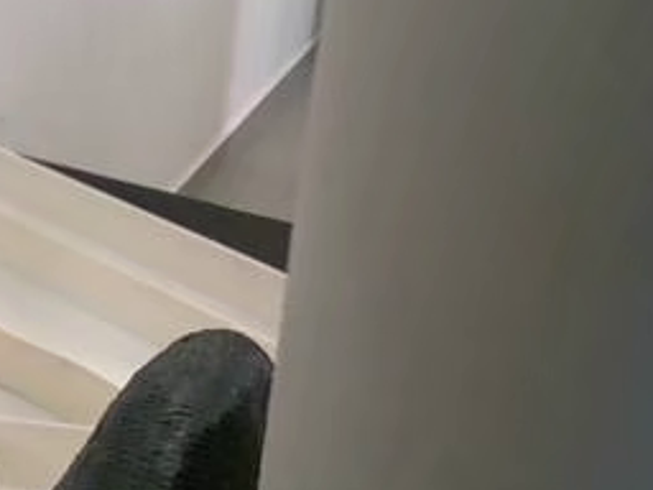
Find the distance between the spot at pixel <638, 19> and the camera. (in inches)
1.9 in
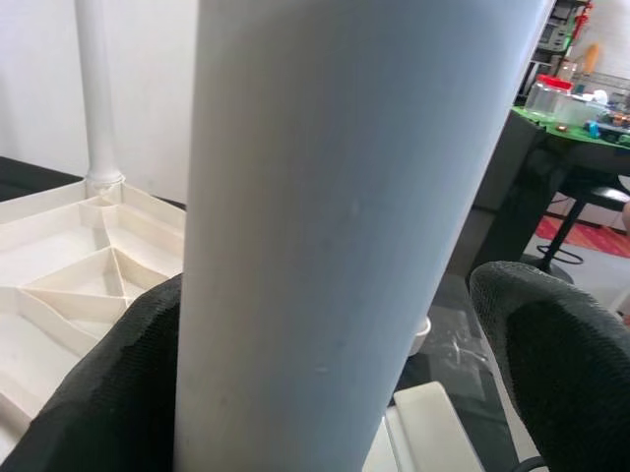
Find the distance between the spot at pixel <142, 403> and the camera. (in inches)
2.4 in
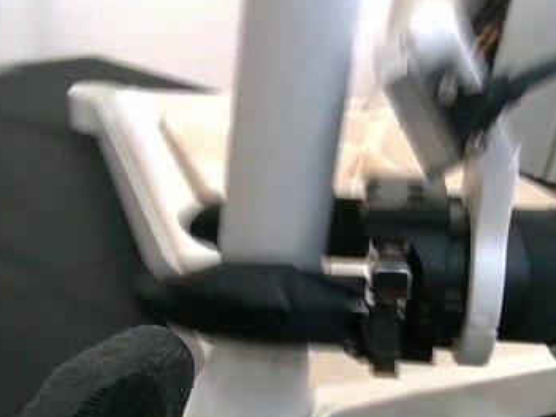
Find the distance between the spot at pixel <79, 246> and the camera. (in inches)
18.2 in
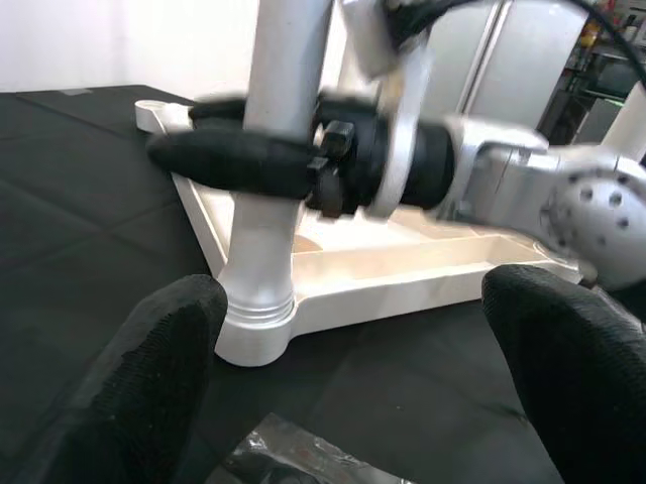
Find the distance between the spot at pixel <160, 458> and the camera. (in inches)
2.7 in
